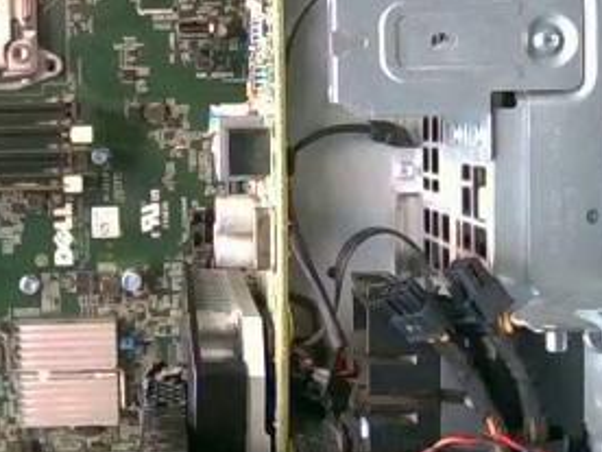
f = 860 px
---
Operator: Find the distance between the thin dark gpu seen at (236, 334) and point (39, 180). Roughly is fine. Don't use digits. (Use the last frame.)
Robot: twenty-four centimetres
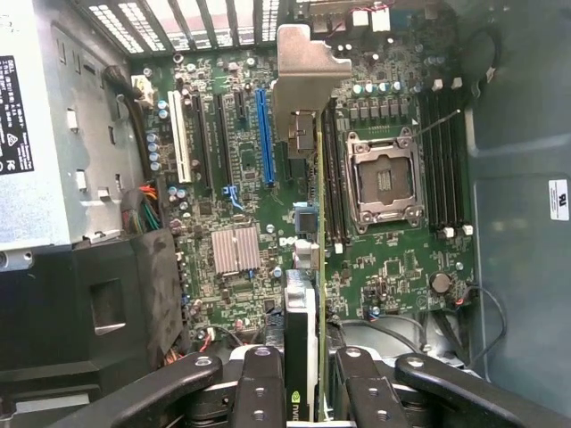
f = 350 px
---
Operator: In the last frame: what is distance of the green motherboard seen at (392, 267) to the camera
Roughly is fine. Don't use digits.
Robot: thirty-seven centimetres
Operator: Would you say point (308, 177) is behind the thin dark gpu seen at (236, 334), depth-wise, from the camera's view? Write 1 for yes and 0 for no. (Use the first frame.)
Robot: 1
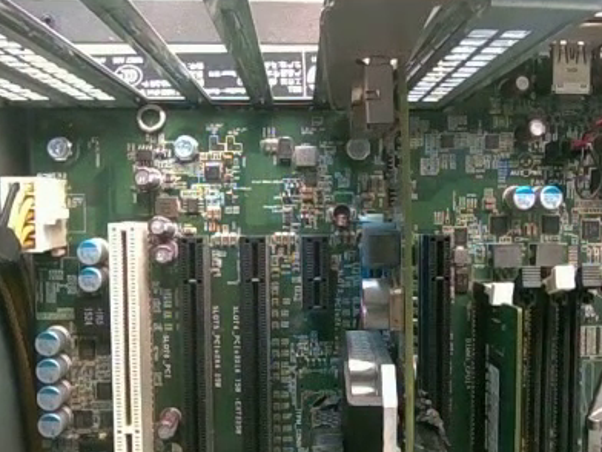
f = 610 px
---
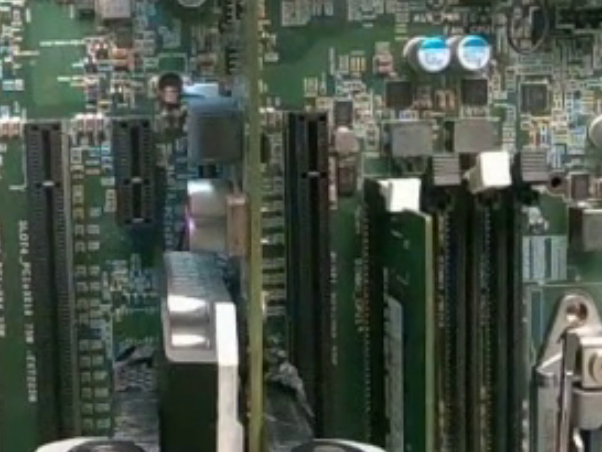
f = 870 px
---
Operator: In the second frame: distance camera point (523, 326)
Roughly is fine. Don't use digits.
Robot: thirty-one centimetres
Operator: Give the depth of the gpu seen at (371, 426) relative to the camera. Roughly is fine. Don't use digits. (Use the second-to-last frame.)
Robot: twelve centimetres
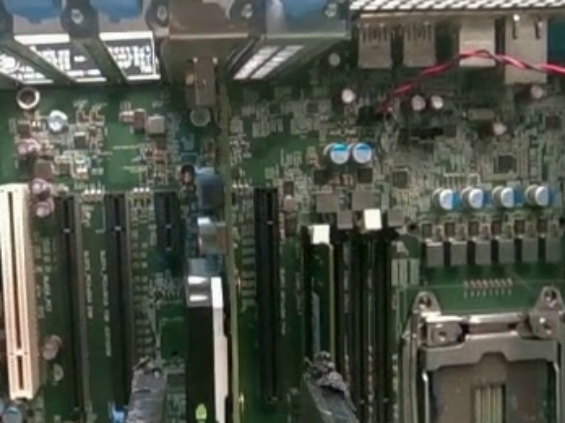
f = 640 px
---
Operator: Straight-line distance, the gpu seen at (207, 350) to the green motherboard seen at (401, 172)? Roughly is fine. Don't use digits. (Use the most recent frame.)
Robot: twelve centimetres
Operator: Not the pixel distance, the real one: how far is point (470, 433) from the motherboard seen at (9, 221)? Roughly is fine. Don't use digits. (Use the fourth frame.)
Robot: twelve centimetres
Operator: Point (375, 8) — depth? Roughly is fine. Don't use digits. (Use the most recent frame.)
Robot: twenty-three centimetres
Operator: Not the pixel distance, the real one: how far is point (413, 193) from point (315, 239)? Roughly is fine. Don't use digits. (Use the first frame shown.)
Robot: five centimetres
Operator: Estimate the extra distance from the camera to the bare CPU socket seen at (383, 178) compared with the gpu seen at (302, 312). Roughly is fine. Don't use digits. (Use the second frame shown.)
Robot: twenty-four centimetres
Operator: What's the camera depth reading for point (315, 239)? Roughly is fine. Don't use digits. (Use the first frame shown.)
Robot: thirty-eight centimetres
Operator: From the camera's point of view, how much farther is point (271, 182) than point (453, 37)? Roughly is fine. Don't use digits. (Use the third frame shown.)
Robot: nine centimetres
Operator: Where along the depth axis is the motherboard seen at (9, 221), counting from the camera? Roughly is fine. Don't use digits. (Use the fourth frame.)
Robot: twenty centimetres
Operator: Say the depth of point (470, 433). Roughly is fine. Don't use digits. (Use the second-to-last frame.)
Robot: twenty-three centimetres
